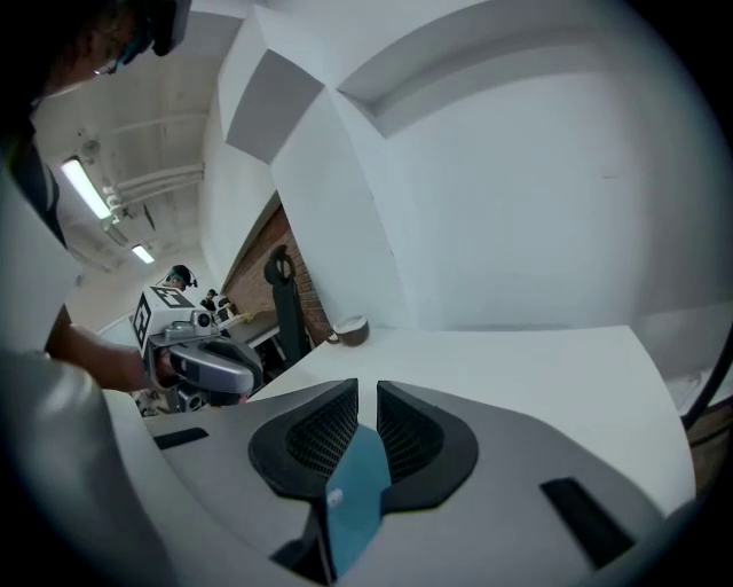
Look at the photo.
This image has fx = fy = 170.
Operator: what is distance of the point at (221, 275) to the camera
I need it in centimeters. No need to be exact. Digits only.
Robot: 238
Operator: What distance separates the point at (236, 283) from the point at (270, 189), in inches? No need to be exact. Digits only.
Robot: 88
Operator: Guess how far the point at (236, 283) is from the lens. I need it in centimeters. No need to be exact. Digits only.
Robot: 225
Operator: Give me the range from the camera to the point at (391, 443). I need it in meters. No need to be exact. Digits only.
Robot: 0.08
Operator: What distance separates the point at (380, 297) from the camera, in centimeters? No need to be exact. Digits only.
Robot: 48
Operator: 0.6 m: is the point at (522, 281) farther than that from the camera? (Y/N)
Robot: N
